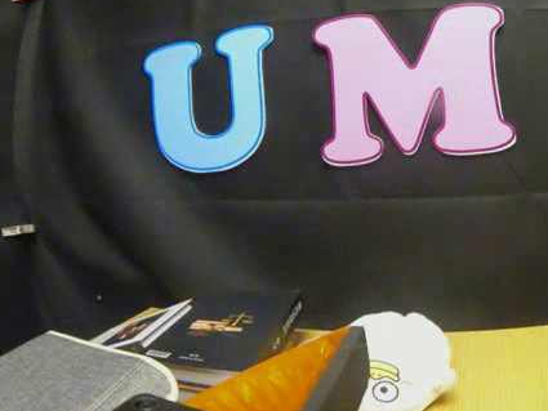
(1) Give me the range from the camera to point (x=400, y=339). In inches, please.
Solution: 17.9 in
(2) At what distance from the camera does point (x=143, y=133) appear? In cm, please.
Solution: 93.9 cm
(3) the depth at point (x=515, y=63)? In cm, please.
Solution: 60.4 cm
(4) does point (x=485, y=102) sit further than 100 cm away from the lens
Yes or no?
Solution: no
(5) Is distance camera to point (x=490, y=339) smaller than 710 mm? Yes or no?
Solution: yes
